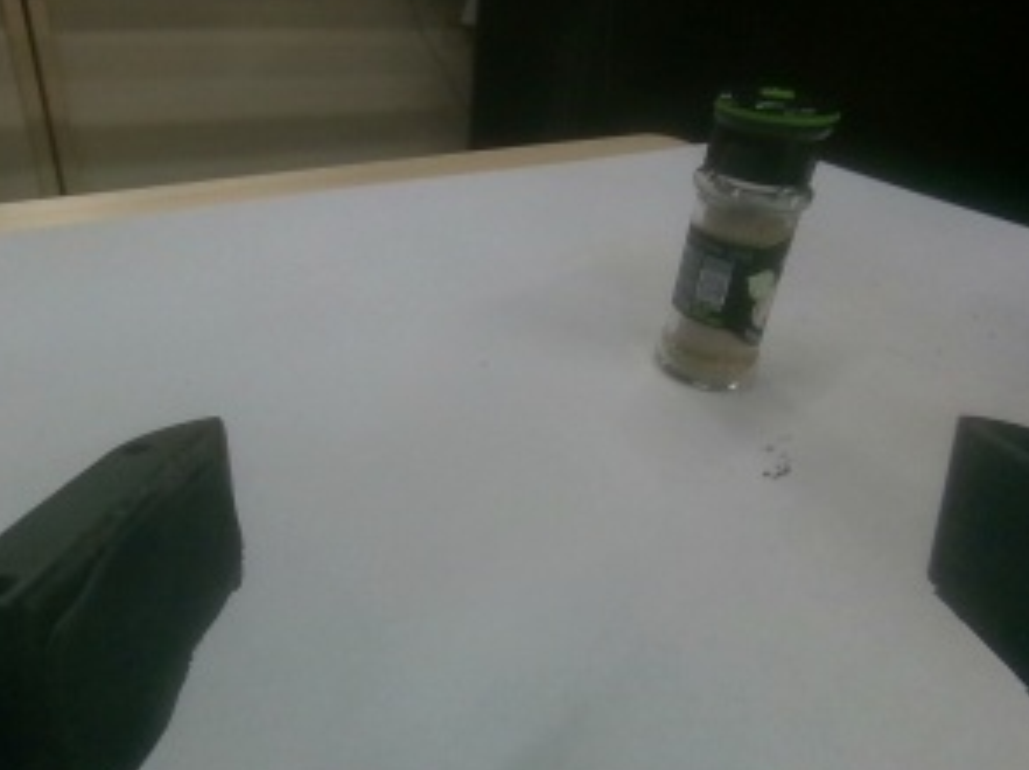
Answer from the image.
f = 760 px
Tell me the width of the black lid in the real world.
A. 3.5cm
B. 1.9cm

A

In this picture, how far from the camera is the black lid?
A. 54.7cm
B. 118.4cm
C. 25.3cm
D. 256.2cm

C

